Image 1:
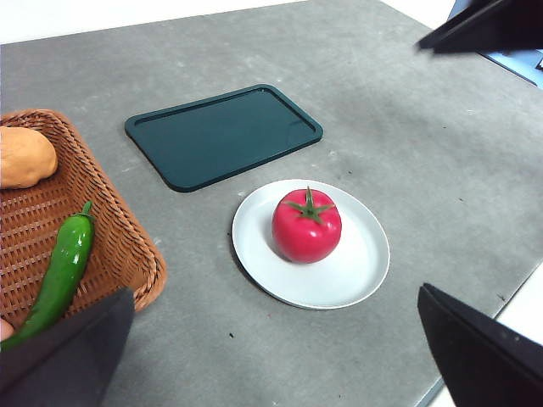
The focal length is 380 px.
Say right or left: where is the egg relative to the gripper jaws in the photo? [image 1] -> left
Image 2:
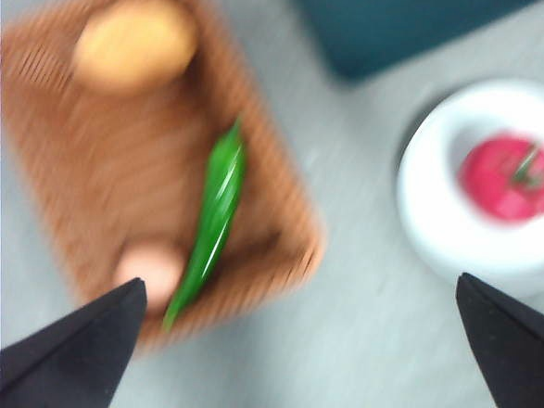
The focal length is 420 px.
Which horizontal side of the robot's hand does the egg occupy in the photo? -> left
